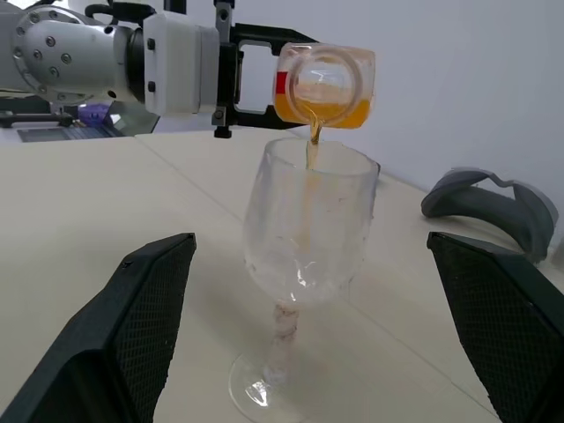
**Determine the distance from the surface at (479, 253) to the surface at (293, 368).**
0.218 m

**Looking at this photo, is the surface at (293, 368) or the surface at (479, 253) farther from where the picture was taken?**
the surface at (293, 368)

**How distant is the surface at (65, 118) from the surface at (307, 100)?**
1.141 m

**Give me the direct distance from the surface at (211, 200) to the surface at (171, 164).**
0.147 m

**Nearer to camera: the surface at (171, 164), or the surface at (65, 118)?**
the surface at (171, 164)

